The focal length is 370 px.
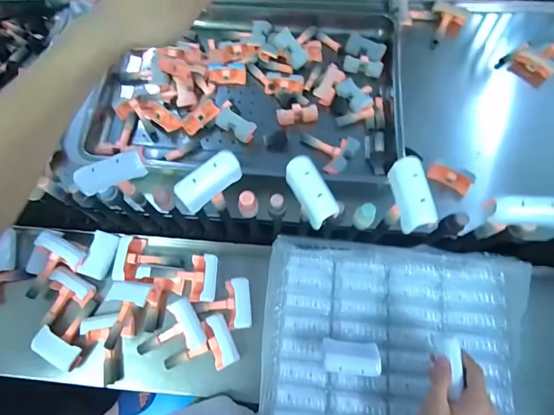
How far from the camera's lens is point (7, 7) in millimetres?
892

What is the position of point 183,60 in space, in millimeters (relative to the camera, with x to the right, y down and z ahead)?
(-194, -306, 760)

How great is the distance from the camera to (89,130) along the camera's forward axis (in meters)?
0.69

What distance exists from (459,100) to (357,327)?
833 mm

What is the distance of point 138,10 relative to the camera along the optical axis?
0.952ft

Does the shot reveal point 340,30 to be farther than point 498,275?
Yes

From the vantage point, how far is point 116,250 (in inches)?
24.51

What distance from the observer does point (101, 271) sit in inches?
24.13

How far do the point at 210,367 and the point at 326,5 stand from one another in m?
0.79

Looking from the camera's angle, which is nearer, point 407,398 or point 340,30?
point 407,398

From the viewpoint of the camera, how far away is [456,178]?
2.208ft

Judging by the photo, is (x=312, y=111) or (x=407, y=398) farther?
(x=312, y=111)

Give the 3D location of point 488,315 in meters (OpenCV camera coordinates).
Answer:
(0.302, 0.155, 0.542)

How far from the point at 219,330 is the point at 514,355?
1.398ft

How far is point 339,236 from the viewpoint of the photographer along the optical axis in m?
0.59

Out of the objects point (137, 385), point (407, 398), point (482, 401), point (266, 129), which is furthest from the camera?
point (266, 129)

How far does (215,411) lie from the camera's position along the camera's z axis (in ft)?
1.71

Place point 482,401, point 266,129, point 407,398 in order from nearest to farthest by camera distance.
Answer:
point 482,401 → point 407,398 → point 266,129

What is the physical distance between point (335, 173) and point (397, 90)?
210mm

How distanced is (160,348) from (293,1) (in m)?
0.77

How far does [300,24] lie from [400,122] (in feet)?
1.07

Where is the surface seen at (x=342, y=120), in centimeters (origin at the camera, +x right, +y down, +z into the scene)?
(12.7, -17.1, 73.1)

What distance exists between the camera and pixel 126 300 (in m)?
0.58
